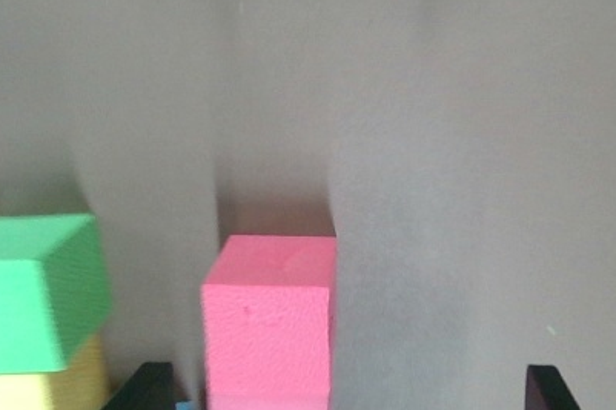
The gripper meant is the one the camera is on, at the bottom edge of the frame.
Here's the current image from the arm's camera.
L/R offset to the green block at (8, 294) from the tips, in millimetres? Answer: left: 164 mm
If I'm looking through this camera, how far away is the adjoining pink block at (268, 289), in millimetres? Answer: about 266 mm
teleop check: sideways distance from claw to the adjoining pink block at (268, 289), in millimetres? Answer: left: 43 mm
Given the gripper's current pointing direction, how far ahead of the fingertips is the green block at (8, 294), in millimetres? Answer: about 107 mm
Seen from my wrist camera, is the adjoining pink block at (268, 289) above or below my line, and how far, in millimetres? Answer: up: 2 mm
